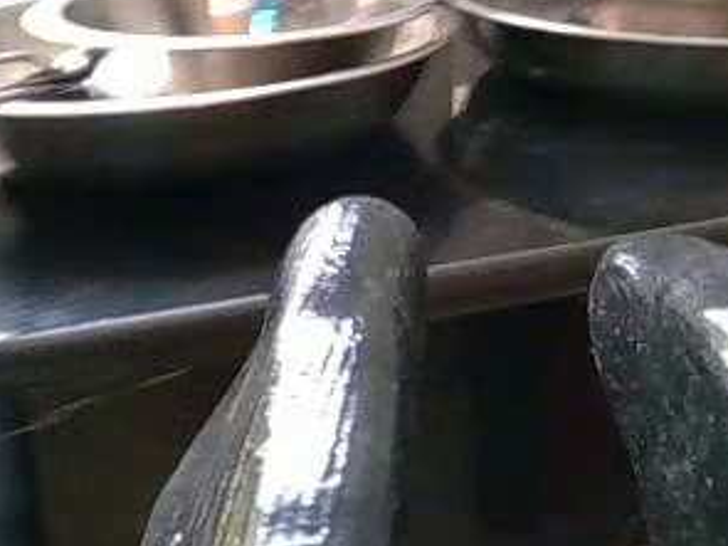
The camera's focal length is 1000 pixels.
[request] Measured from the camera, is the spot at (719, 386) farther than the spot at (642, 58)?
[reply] no
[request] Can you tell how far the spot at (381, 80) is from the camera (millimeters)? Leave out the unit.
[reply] 277
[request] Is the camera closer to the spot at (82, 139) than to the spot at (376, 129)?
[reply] yes
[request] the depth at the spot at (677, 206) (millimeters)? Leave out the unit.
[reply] 266
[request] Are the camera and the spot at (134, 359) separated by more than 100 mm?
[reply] yes
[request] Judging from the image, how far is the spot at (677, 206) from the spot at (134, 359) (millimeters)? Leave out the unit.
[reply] 147
